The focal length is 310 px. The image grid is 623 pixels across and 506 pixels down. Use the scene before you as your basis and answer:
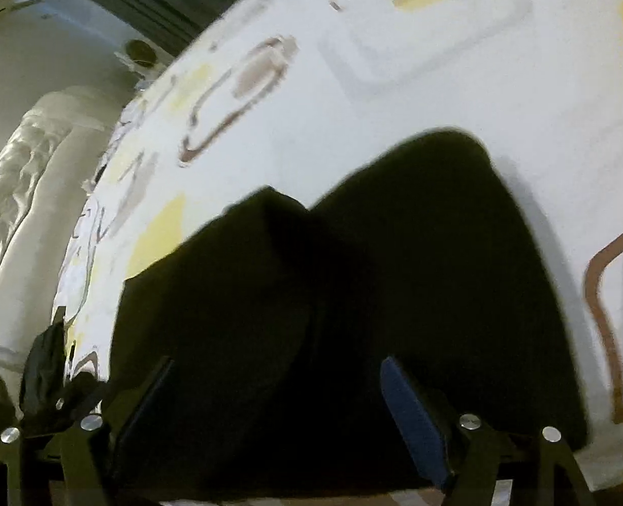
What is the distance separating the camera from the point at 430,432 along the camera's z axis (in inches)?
2.80

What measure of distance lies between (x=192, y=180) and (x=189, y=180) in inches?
0.47

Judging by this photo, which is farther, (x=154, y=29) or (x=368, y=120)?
(x=154, y=29)

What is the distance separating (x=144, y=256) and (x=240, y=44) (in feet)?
1.81

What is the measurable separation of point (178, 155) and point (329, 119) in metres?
0.34

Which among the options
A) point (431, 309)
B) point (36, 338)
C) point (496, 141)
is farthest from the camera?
point (36, 338)

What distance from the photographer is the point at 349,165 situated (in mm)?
239

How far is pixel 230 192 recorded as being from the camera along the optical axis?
1.086 feet

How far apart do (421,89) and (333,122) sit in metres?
0.09

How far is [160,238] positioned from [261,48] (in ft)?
1.34

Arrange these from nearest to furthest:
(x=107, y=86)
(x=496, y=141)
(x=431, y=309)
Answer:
(x=431, y=309), (x=496, y=141), (x=107, y=86)

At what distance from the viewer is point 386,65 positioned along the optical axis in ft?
0.87

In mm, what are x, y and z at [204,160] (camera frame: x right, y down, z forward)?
(-151, -136, 417)

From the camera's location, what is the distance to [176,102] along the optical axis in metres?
0.74

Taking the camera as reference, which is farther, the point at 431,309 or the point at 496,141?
the point at 496,141

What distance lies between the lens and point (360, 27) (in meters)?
0.33

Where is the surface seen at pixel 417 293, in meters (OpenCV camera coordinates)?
(0.047, 0.017, 0.132)

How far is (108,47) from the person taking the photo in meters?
1.99

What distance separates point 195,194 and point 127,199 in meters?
0.37

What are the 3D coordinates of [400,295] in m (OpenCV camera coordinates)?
(0.041, 0.019, 0.137)

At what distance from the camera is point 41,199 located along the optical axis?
3.059 feet

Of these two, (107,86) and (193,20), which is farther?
(193,20)

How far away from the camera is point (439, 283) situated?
12.6 centimetres
